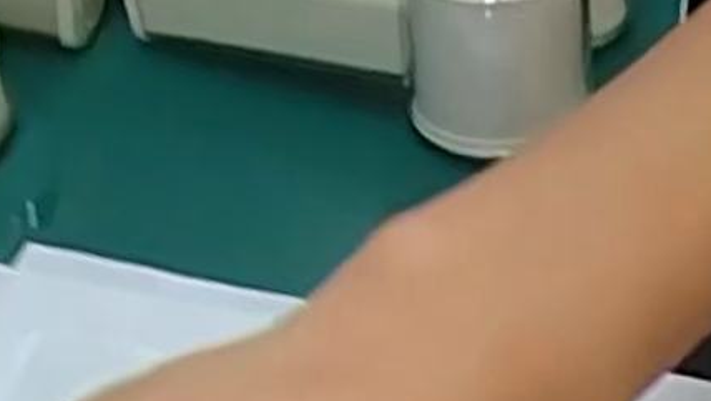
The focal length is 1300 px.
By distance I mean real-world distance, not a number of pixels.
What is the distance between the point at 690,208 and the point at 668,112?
0.023 metres

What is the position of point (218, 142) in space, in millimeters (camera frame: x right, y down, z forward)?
(-44, -19, 424)

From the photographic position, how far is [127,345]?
1.103 feet

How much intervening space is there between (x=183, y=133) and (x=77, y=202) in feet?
0.132

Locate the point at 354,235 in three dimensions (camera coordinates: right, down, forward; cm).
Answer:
(0.0, 1.1, 40.6)

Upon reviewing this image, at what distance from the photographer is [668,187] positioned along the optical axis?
23.3 centimetres

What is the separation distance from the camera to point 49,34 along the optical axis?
1.445 feet

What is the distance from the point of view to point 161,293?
0.355 meters

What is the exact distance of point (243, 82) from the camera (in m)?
0.433

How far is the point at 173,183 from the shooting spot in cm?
42.3

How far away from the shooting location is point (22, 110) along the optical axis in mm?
434

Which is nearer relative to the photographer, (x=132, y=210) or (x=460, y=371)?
(x=460, y=371)

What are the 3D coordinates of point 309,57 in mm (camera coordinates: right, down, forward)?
(-15, -46, 417)

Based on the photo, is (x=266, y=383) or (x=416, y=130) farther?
(x=416, y=130)

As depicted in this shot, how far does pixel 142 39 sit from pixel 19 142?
2.07 inches

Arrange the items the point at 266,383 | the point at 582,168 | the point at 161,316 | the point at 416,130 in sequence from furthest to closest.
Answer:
the point at 416,130
the point at 161,316
the point at 582,168
the point at 266,383

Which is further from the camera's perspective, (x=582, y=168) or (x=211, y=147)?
(x=211, y=147)

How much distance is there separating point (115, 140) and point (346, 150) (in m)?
0.076

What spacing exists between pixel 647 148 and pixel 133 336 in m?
0.156

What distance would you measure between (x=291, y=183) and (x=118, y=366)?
0.102 meters

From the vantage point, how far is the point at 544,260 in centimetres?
22.4

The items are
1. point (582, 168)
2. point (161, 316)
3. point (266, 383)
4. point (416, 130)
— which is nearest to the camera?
point (266, 383)

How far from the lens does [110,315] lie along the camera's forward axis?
34.5 centimetres
